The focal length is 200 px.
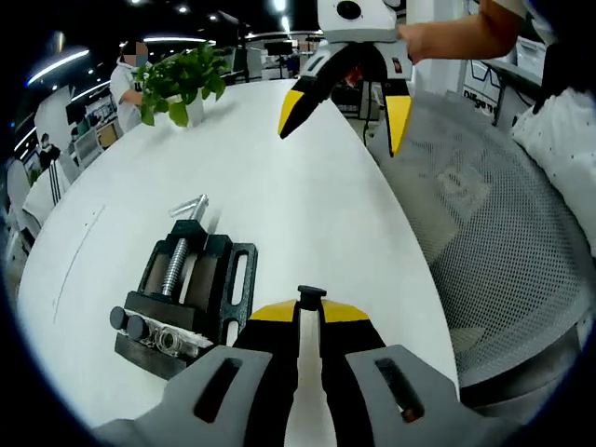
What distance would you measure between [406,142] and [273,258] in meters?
0.279

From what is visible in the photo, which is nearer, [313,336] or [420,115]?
[313,336]

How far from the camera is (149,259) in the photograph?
0.579 feet

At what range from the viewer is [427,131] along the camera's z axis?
24.5 centimetres

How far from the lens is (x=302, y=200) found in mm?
258

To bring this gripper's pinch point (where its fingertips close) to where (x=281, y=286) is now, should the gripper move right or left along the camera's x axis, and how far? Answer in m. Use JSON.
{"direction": "left", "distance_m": 0.026}

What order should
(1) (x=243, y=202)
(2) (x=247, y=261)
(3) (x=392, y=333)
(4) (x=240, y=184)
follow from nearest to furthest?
(3) (x=392, y=333) → (2) (x=247, y=261) → (1) (x=243, y=202) → (4) (x=240, y=184)

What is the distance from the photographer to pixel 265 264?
191 mm

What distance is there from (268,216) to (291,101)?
0.136 meters

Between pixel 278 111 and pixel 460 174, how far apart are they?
55.8 cm

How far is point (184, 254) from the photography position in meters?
0.156

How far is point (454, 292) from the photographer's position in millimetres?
162

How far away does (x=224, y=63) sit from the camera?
18.73 inches

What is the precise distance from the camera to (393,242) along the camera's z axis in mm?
209

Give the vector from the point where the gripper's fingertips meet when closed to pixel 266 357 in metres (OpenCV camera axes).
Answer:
(-0.017, -0.008, -0.059)

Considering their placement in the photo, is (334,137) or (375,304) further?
(334,137)

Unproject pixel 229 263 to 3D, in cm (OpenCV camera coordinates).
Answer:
(-7.5, 4.6, 18.1)

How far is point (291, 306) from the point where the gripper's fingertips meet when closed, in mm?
20

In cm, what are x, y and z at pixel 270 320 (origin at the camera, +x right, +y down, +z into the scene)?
(-1.7, 5.1, 8.6)

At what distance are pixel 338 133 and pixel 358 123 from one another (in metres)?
2.398

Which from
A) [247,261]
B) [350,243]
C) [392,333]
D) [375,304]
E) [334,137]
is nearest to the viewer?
[392,333]

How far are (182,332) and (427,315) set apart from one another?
207mm

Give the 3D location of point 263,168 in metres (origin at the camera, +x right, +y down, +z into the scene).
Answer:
(-0.071, -0.081, 0.318)

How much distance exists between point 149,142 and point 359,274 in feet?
2.493

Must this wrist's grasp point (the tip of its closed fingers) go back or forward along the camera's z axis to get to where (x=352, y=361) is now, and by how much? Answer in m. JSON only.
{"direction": "back", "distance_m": 0.064}

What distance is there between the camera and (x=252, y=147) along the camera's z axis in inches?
14.83

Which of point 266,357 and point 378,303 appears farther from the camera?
point 378,303
